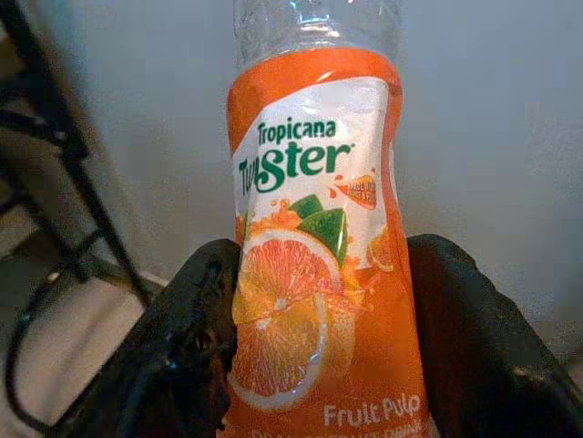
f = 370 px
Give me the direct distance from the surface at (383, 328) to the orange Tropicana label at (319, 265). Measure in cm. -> 1.8 centimeters or so.
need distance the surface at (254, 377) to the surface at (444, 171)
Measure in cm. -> ~32.8 centimeters
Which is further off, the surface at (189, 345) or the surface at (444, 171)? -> The surface at (444, 171), by depth.
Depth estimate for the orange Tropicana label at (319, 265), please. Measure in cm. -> About 7.6 centimeters.
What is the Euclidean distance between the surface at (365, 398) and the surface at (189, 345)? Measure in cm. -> ~3.5 centimeters
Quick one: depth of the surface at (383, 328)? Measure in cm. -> Maybe 7.3 centimeters.
